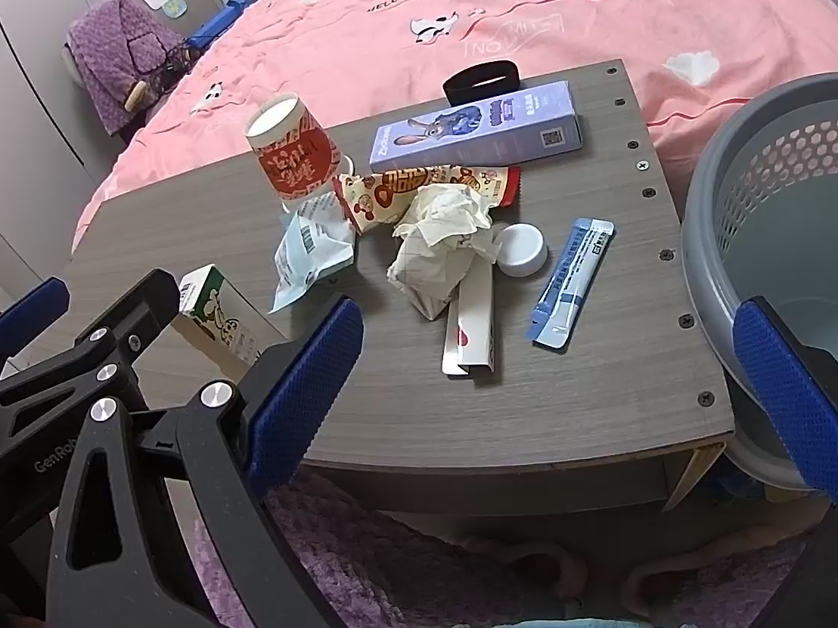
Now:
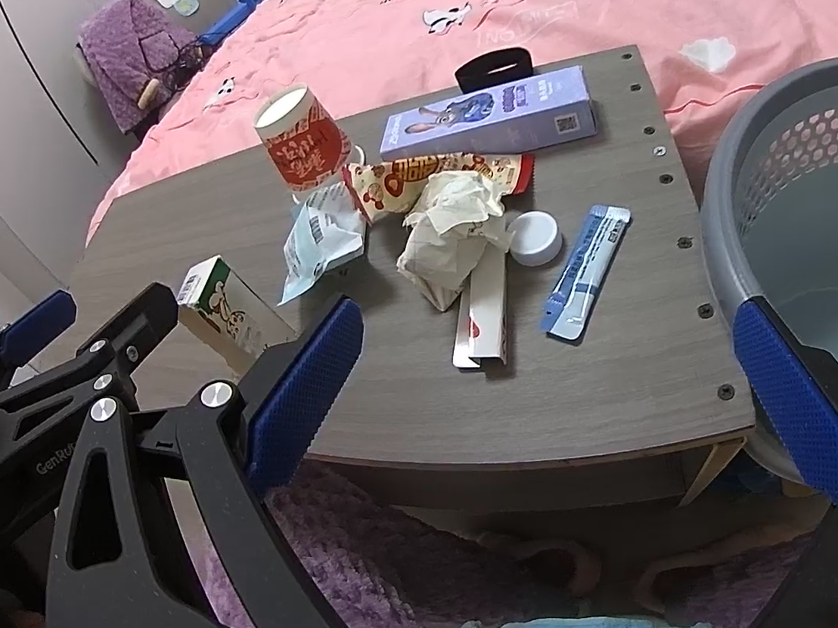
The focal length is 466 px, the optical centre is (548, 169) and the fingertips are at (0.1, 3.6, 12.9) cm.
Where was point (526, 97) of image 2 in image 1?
[512, 111]
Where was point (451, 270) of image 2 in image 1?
[440, 281]
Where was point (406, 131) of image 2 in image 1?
[395, 142]
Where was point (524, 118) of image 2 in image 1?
[510, 131]
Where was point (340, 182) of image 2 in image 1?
[330, 192]
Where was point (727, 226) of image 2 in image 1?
[707, 239]
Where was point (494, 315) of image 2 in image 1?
[481, 324]
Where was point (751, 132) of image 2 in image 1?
[733, 146]
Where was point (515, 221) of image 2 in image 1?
[502, 233]
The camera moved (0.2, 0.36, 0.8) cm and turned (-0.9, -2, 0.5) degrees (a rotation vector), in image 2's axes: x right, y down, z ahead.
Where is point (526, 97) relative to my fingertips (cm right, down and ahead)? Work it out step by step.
In image 1: (512, 111)
Lens distortion: small
Without the rotation = (512, 111) rotated by (0.9, 2, -0.5) degrees = (528, 104)
Parallax in y = 104 − 97 = 7 px, too small to triangulate
Estimated depth ≈ 31.5 cm
Right of the camera = (x − centre x) × depth / focal length = (526 − 548) × 31.5 / 466 = -1.5 cm
Down from the camera = (y − centre y) × depth / focal length = (97 − 169) × 31.5 / 466 = -4.9 cm
Offset = (right, down, depth) − fingertips = (-1.5, -4.9, 31.5) − (0.1, 3.6, 12.9) = (-1.6, -8.5, 18.6) cm
Between the fingers? no
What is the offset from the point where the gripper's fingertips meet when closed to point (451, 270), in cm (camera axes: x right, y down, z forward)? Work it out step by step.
In image 1: (440, 281)
Lens distortion: small
Without the rotation = (440, 281) rotated by (0.9, 2, -0.5) degrees = (458, 273)
Parallax in x = 458 − 451 = 7 px, too small to triangulate
Estimated depth ≈ 21.8 cm
Right of the camera ≈ -4.7 cm
Down from the camera ≈ 4.9 cm
Offset = (right, down, depth) − fingertips = (-4.7, 4.9, 21.8) − (0.1, 3.6, 12.9) = (-4.8, 1.3, 8.9) cm
Between the fingers? no
